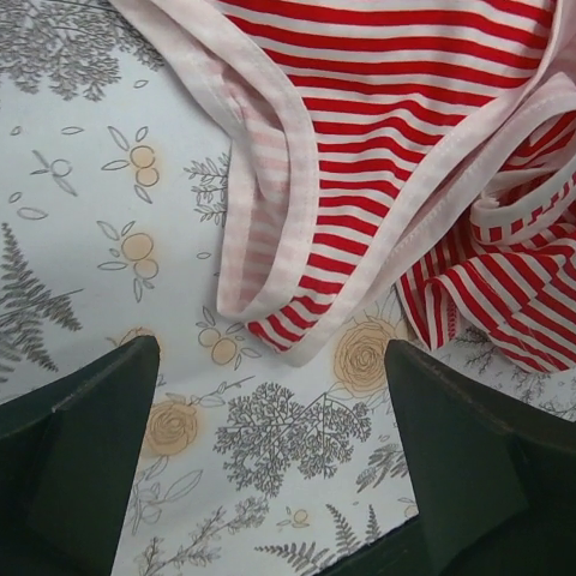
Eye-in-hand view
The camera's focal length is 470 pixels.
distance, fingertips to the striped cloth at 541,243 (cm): 15
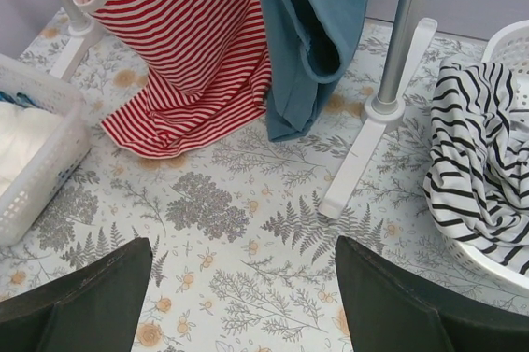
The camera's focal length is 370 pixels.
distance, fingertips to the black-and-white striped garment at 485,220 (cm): 35
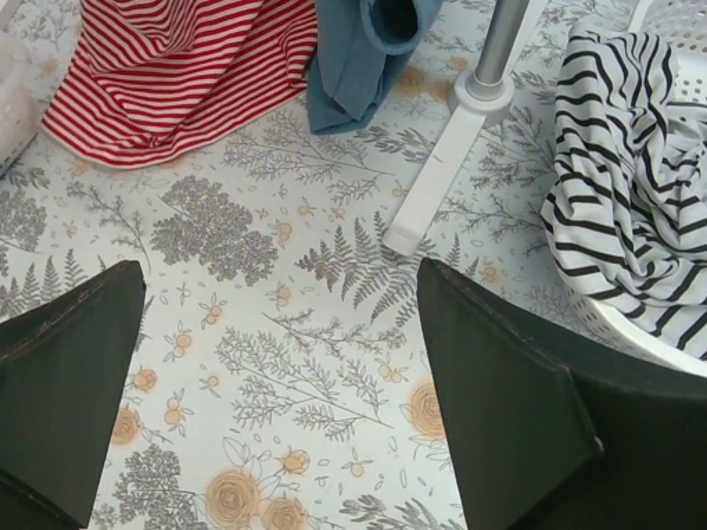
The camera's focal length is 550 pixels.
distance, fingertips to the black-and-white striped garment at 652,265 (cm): 37
